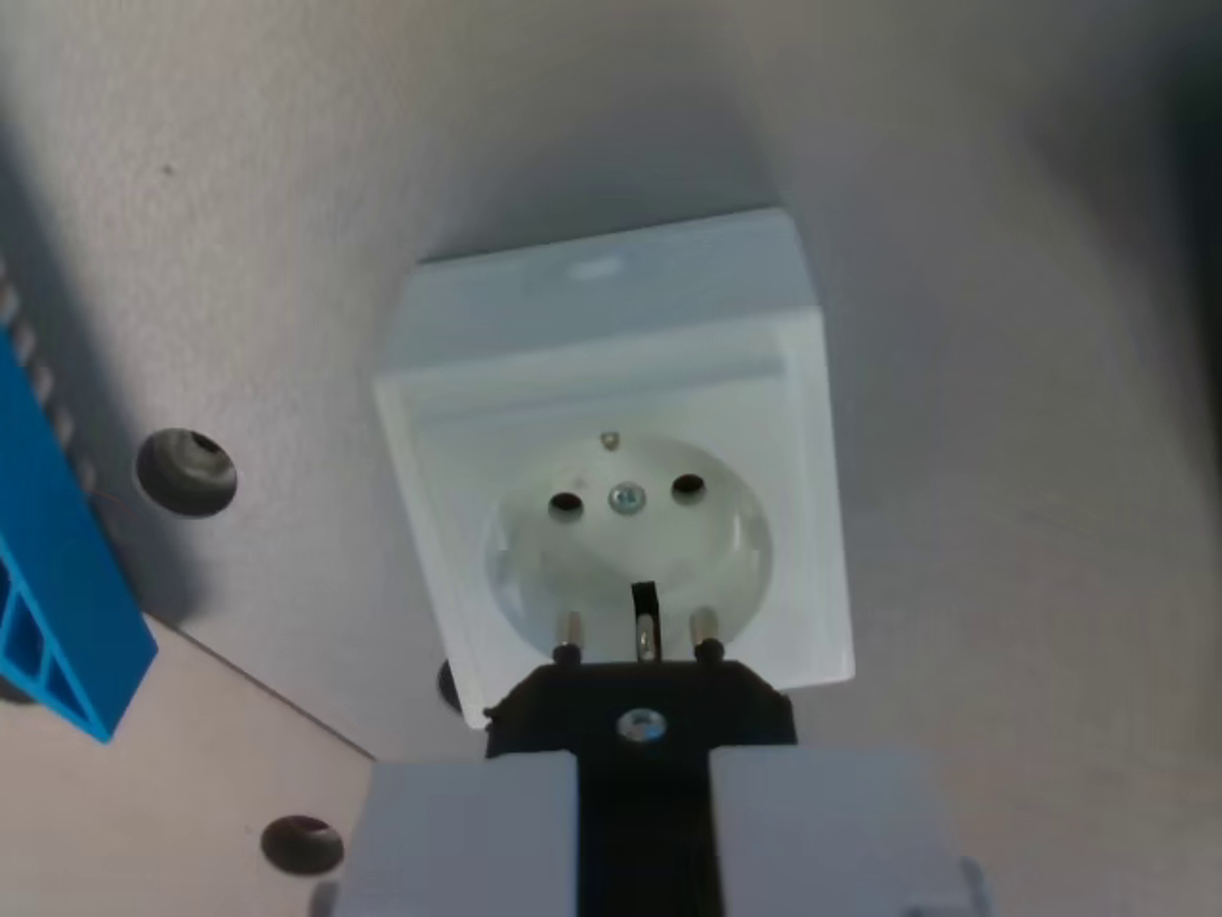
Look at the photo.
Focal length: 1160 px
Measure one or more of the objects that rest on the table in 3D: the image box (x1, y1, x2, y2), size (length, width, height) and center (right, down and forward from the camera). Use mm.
- white power socket: [374, 210, 853, 728], [57, 56, 52], [2, -1, 179] mm

